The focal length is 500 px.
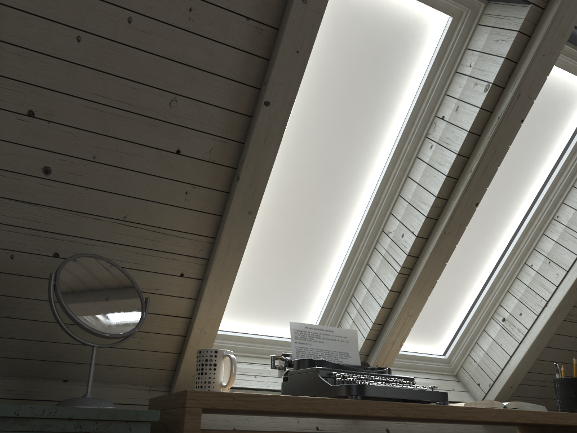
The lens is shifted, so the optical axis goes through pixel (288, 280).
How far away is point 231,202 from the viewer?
3.79 ft

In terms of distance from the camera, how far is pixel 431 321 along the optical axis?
1.98 m

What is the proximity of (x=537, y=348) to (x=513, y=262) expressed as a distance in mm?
322

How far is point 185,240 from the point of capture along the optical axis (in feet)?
3.99

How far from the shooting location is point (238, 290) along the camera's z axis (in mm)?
1642

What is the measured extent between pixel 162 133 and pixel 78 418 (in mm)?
606

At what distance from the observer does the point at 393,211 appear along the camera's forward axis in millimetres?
1534

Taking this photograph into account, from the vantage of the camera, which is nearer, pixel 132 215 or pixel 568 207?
pixel 132 215

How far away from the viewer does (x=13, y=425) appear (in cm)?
78

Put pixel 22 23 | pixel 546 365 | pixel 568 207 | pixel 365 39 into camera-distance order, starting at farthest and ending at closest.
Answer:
pixel 546 365 → pixel 568 207 → pixel 365 39 → pixel 22 23

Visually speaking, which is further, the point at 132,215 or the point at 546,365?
the point at 546,365

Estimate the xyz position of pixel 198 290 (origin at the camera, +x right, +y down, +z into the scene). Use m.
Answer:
(-0.24, 0.02, 1.30)

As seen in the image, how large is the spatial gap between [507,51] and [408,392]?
854mm

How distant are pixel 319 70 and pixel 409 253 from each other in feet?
1.86

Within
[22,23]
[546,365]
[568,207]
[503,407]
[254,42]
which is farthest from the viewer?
[546,365]

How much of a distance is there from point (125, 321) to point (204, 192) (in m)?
0.35

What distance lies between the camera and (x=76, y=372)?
133cm

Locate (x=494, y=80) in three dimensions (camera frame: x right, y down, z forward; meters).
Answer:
(0.51, -0.50, 1.23)

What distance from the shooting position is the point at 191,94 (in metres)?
1.05

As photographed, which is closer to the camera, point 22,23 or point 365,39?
point 22,23

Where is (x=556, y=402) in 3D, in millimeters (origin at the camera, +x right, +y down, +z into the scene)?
(829, 375, 1531)

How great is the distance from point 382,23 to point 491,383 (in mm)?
1319

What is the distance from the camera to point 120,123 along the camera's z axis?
3.40ft
